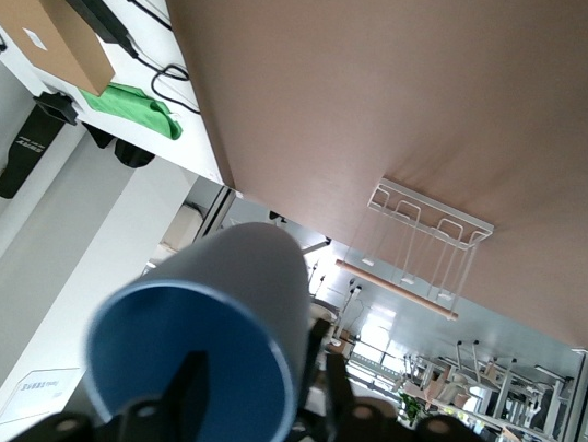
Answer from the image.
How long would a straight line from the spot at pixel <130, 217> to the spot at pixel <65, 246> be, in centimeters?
46 centimeters
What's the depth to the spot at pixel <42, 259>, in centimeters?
251 centimeters
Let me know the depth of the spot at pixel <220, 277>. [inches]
6 inches
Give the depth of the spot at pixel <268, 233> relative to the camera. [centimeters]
20 centimeters
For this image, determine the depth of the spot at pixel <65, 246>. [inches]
100 inches
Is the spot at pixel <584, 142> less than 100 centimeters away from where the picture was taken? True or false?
true
